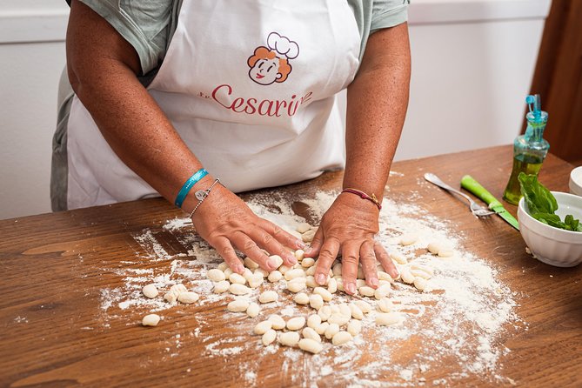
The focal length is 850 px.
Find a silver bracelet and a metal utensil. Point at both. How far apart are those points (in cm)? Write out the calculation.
Silver bracelet: at (203, 196), depth ≈ 127.2 cm
Metal utensil: at (472, 204), depth ≈ 142.1 cm
Difference in the image plane ≈ 43.4 cm
Depth difference = 142.1 - 127.2 = 14.9 cm
Distance = √(difference in the image plane² + depth difference²) = √(43.4² + 14.9²) = 45.9 cm
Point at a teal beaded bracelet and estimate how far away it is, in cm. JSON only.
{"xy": [189, 186], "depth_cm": 127.2}
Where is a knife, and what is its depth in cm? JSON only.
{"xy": [488, 199], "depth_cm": 143.1}
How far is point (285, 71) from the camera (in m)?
1.293
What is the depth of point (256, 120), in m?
1.347
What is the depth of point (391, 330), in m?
1.129
